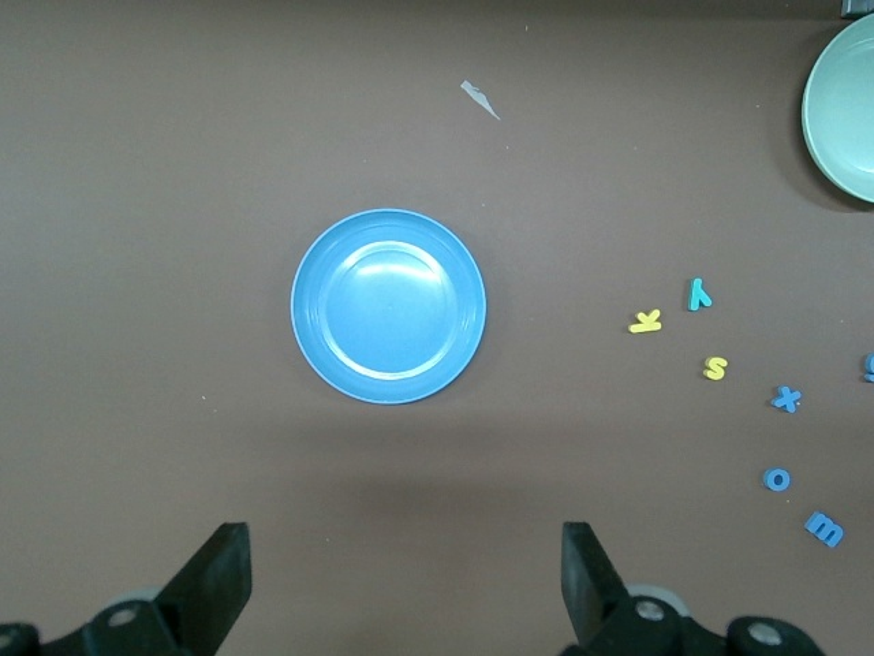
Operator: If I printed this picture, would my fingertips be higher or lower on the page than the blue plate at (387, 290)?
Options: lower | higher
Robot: lower
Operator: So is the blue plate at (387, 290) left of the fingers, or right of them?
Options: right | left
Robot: left
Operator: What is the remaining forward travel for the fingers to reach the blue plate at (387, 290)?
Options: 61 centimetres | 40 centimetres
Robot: 40 centimetres
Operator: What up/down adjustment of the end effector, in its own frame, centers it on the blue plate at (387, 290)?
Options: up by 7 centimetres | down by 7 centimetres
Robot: up by 7 centimetres
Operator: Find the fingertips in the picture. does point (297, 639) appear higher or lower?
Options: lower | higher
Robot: lower
